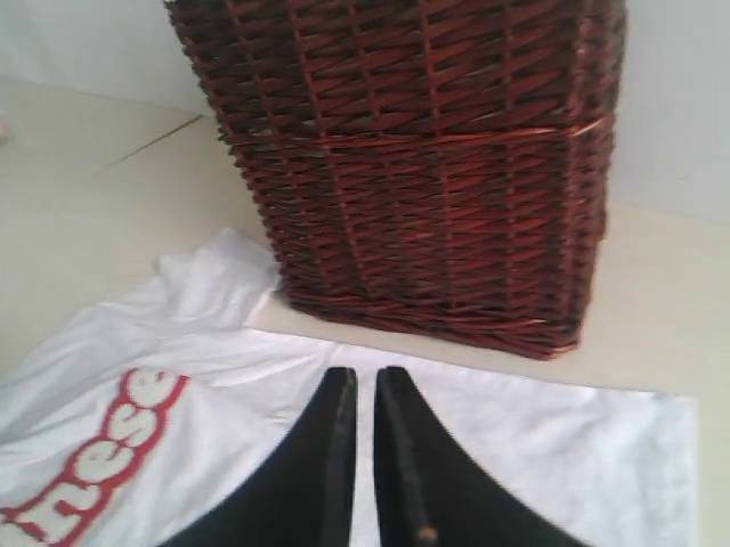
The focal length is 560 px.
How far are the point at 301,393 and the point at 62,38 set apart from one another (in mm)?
1145

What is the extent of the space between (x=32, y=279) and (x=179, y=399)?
1.201 ft

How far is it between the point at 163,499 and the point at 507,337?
30.7 cm

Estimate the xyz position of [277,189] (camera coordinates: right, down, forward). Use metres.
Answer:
(-0.071, -0.052, 0.470)

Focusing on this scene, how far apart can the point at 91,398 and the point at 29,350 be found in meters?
0.147

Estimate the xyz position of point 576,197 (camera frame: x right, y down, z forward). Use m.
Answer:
(0.147, -0.037, 0.390)

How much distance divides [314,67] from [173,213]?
516 millimetres

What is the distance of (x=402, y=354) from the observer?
20.40 inches

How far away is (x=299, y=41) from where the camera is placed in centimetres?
36.5

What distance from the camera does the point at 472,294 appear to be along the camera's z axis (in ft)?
1.546

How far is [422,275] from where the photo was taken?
1.565 feet

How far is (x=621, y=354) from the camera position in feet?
1.556

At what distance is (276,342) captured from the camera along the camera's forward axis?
0.562m

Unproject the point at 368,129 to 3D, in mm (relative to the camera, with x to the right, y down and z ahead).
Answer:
(4, -86, 394)

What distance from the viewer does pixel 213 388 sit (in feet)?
1.735

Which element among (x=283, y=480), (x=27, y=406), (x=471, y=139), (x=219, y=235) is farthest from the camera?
(x=219, y=235)

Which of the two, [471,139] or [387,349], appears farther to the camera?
[387,349]

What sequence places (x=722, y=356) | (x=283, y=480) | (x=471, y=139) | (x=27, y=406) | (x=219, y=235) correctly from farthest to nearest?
(x=219, y=235)
(x=27, y=406)
(x=722, y=356)
(x=471, y=139)
(x=283, y=480)

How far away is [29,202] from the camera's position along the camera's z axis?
94.7 cm

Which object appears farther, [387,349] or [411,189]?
[387,349]

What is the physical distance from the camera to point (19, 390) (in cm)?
57.4

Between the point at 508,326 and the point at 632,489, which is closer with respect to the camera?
the point at 632,489

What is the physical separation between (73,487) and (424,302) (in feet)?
1.079
